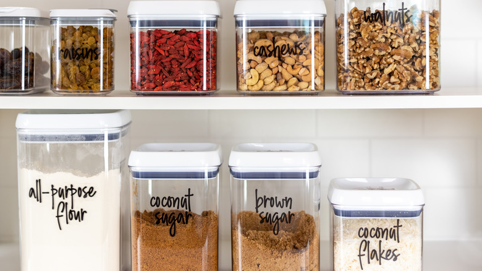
The white container lid @ (71, 119): how long?
A: 16.5 centimeters B: 86.4 centimeters C: 28.7 centimeters D: 49.8 centimeters
Answer: A
What's the distance to the white container lid @ (71, 119) from the camera position?
A: 12.0 centimeters B: 113.3 centimeters C: 53.5 centimeters D: 25.3 centimeters
Answer: B
